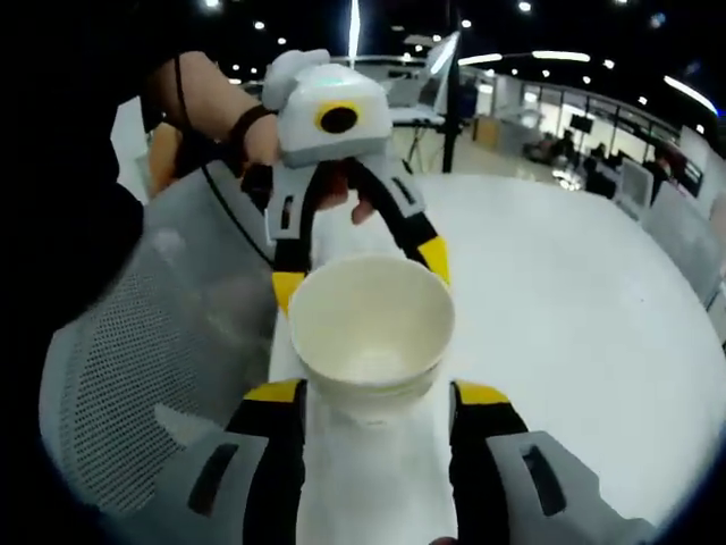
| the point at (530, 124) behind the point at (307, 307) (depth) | 3.565 meters |
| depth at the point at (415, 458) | 0.141 meters |
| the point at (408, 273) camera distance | 0.122 meters |
